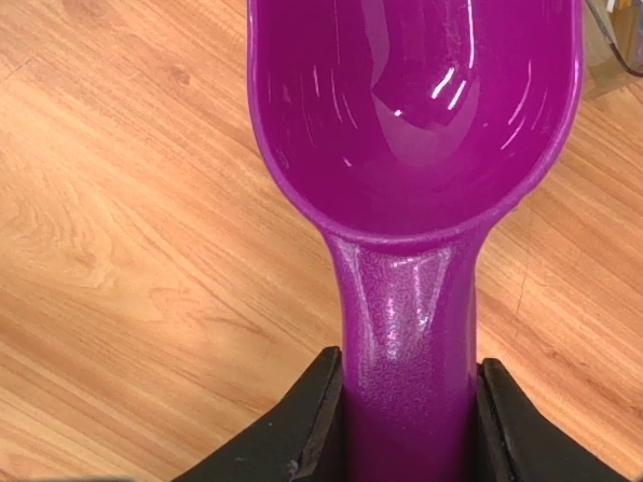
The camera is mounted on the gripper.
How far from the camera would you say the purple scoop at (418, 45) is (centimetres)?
roughly 12.5cm
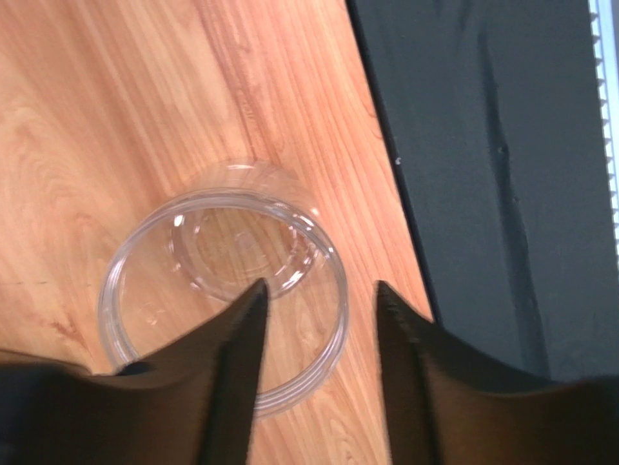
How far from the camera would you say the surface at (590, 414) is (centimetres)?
roughly 3.4cm
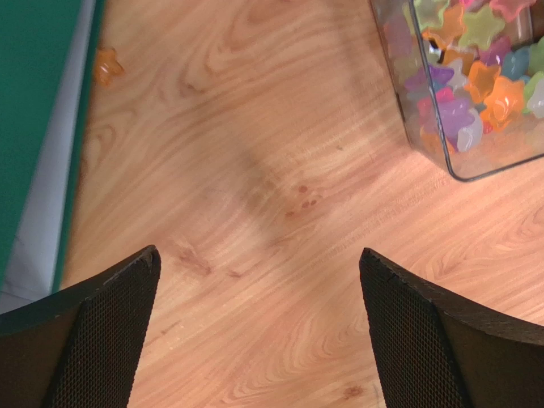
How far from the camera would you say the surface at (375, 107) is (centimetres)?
roughly 21.9cm
